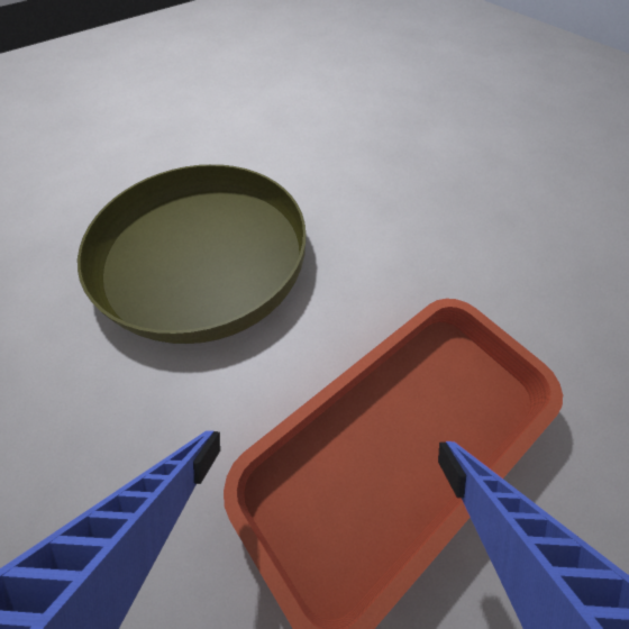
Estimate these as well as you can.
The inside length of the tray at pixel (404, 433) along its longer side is 15.4 cm.
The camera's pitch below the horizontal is 59 deg.
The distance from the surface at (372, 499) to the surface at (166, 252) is 20.5 cm.
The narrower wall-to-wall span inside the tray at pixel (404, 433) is 7.0 cm.
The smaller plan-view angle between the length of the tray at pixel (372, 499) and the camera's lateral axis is 39 deg.
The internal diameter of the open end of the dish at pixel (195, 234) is 14.3 cm.
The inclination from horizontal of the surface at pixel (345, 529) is 0 deg.
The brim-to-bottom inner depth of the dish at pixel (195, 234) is 2.1 cm.
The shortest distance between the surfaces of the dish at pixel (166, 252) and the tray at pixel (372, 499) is 6.1 cm.
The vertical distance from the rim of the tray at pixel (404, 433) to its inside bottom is 1.9 cm.
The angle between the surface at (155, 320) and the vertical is 90 deg.
